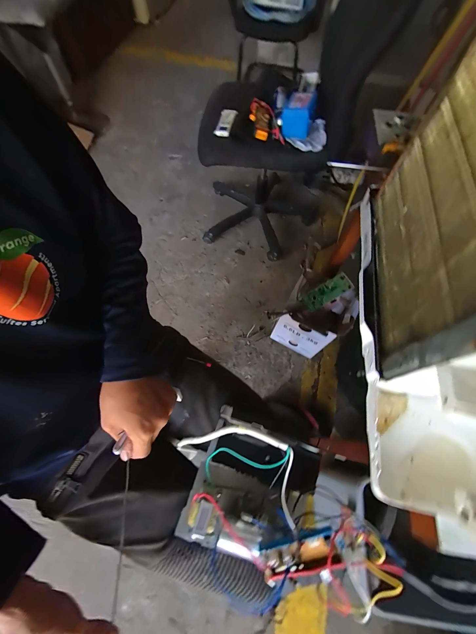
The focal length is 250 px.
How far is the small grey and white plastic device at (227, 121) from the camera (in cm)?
88.3
